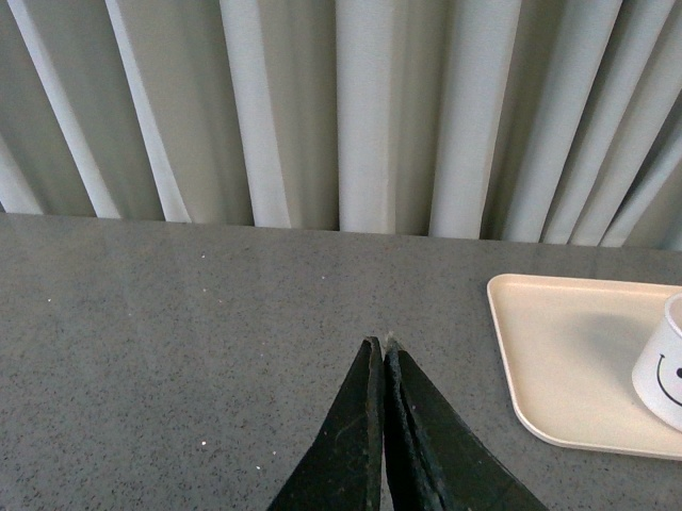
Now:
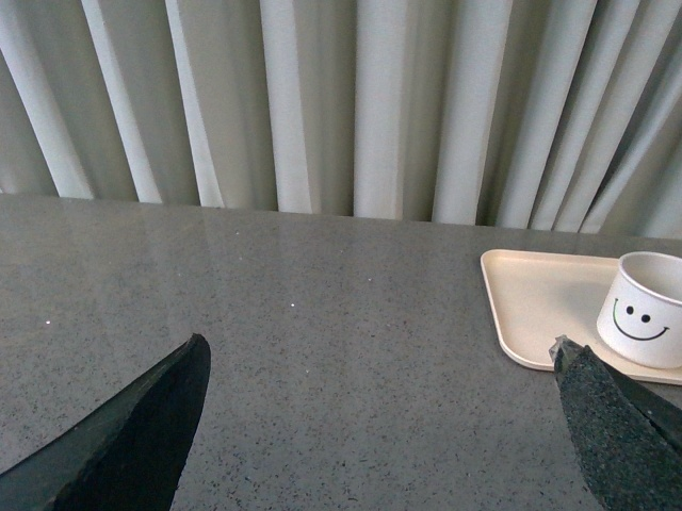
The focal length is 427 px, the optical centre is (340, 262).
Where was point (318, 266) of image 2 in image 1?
[295, 299]
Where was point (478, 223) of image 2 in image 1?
[483, 236]
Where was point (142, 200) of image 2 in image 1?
[99, 215]
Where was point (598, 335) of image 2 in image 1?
[634, 391]
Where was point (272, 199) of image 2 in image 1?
[247, 211]
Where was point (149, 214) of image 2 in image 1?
[104, 233]
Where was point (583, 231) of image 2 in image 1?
[605, 244]
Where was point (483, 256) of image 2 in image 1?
[490, 282]
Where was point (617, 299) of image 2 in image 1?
[663, 356]
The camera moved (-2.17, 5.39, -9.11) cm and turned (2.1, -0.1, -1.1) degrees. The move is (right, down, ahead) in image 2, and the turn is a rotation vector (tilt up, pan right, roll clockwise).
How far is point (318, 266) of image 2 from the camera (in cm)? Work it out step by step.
Match in image 1: (295, 299)
Lens distortion: small
With the camera's turn undone = (295, 299) rotated by (-2.1, 0.1, 1.1) degrees = (295, 314)
Disparity in y = 314 - 266 = 48 px
Pixels from centre = 314 - 262 = 52 px
Depth = (focal length * move down - pixels from centre * move ahead) / disparity = (427 * 5.39 - 52 * (-9.11)) / 48 = (2301.53 - (-473.72)) / 48 = 2775.25 / 48 = 57.8 cm
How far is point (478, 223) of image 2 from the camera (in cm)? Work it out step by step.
Match in image 1: (483, 236)
Lens distortion: small
With the camera's turn undone = (483, 236) rotated by (-2.1, 0.1, 1.1) degrees = (484, 254)
Disparity in y = 254 - 223 = 31 px
Pixels from centre = 254 - 262 = -8 px
Depth = (focal length * move down - pixels from centre * move ahead) / disparity = (427 * 5.39 - (-8) * (-9.11)) / 31 = (2301.53 - 72.88) / 31 = 2228.65 / 31 = 71.9 cm
